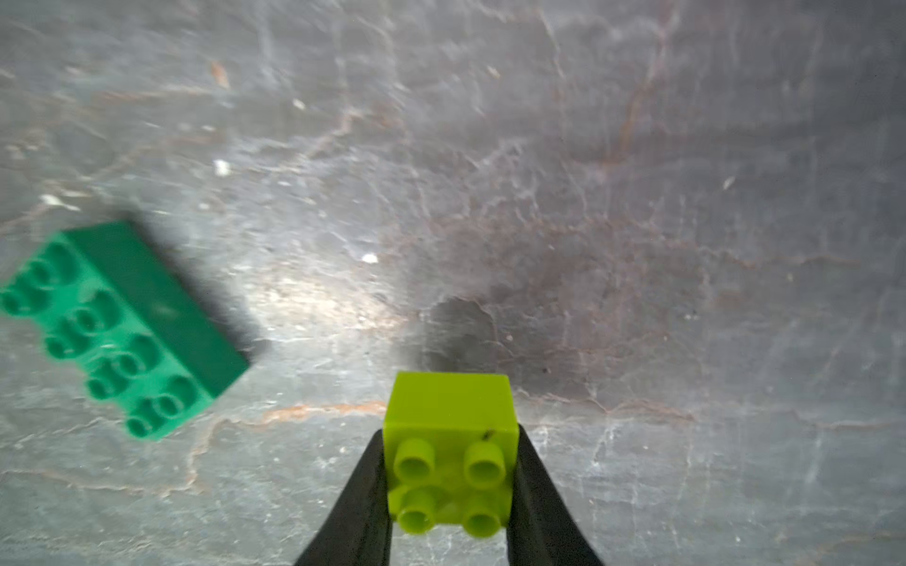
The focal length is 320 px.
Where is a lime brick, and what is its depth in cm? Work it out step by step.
Pixel: (451, 427)
Opposite edges: (384, 452), (516, 457)
Span in the image = √((516 − 384)² + (457 − 452)²) = 132 px
Actual span ≈ 3.2 cm
Depth = focal length × actual span / span in the image = 320 × 3.2 / 132 = 7.8 cm
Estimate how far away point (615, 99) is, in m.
0.09
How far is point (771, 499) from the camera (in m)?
0.12
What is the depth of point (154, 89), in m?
0.10
